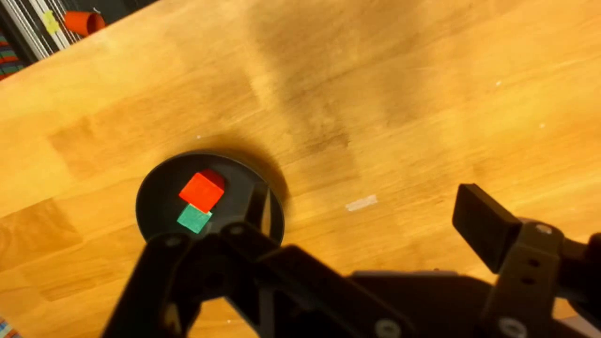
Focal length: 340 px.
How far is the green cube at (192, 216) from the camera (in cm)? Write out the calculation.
Physical size ≈ 3.3 cm
Endpoints: (183, 211), (205, 224)
Apparent size = √((205 − 183)² + (224 − 211)²) = 26 px
Depth = focal length × physical size / apparent size = 340 × 3.3 / 26 = 43.2 cm
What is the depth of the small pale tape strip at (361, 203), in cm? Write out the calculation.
Physical size ≈ 4.3 cm
Endpoints: (346, 209), (376, 198)
Apparent size = √((376 − 346)² + (209 − 198)²) = 32 px
Depth = focal length × physical size / apparent size = 340 × 4.3 / 32 = 45.7 cm
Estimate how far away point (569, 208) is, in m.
0.441
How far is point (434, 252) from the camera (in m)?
0.480
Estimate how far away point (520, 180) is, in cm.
42.9
